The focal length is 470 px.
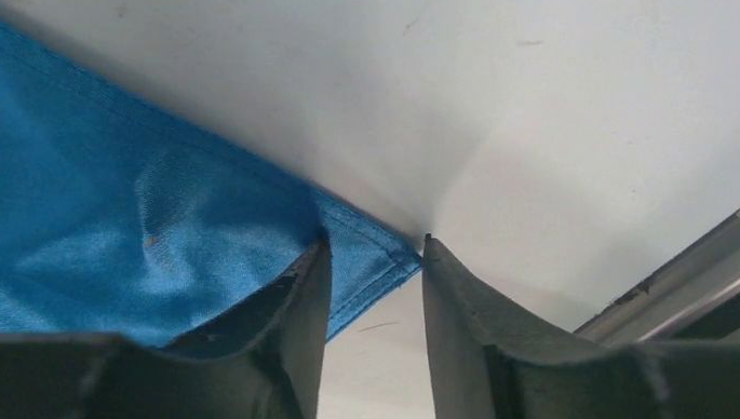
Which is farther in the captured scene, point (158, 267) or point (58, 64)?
point (158, 267)

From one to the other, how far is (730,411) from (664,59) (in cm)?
11.0

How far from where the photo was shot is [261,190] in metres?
0.134

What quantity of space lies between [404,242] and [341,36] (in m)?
0.071

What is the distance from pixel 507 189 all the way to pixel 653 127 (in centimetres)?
4.3

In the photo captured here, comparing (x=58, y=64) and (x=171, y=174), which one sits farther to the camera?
(x=171, y=174)

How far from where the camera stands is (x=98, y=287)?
0.517 feet

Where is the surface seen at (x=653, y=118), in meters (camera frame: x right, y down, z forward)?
(0.078, -0.025, 0.125)

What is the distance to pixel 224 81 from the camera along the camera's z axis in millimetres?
112

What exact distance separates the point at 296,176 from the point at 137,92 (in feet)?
0.147

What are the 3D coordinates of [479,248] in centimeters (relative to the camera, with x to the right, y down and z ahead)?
(3.7, 1.3, 15.6)

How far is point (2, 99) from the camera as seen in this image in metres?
0.111

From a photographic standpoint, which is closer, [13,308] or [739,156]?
[739,156]

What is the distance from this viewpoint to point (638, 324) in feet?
0.626

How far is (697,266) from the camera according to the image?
0.561 ft

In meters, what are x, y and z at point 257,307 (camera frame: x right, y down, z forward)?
(-0.022, 0.019, 0.091)

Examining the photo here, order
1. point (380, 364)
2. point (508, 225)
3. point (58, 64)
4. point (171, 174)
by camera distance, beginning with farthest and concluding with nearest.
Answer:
point (380, 364) > point (508, 225) > point (171, 174) > point (58, 64)

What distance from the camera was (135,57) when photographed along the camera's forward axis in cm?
10.7

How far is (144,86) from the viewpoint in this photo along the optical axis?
0.368ft

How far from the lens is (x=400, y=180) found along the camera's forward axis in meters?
0.136

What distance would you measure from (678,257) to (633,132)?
67 mm

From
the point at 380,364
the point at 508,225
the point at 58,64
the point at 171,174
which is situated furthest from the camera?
the point at 380,364

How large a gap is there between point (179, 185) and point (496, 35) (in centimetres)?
9.2
